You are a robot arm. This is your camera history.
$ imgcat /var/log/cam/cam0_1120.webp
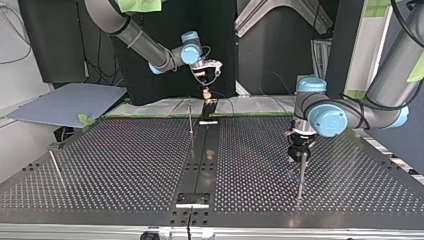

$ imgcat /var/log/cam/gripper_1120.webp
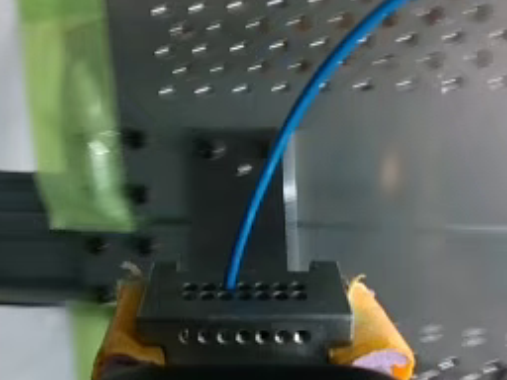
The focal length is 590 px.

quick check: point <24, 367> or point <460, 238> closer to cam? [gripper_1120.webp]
point <460, 238>
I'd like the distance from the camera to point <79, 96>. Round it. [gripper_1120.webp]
32 centimeters
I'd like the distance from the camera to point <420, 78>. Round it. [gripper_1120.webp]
28 centimeters
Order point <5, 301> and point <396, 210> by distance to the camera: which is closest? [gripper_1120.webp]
point <396, 210>
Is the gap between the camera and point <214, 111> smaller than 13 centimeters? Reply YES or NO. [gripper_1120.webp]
NO
